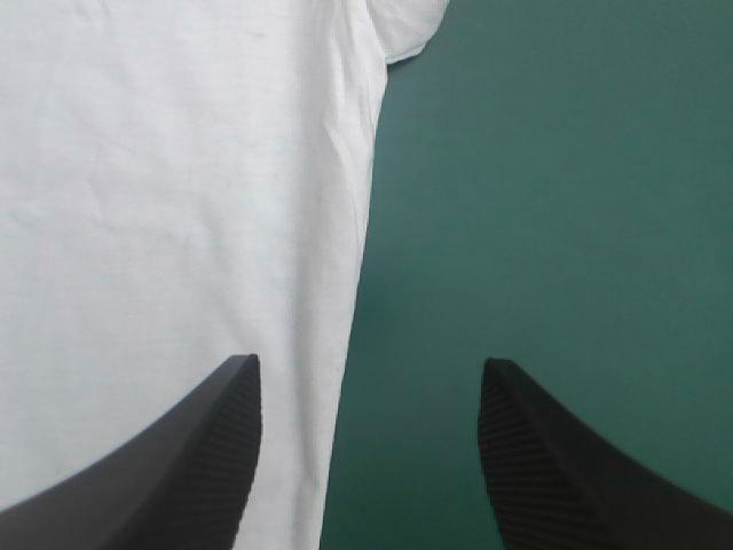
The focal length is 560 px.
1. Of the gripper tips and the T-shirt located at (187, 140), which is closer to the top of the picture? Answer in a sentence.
The T-shirt located at (187, 140) is nearer the top of the picture than the gripper tips.
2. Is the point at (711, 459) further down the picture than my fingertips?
Yes.
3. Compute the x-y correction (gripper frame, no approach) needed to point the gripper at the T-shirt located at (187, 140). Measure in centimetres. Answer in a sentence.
Aligning the claw with the T-shirt located at (187, 140) in the gripper's frame takes 7.0 centimetres to the left and 3.5 centimetres up.
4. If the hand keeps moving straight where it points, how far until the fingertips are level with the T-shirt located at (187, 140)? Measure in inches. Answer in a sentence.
The remaining forward travel before the fingers are even with the T-shirt located at (187, 140) is 4.5 inches.
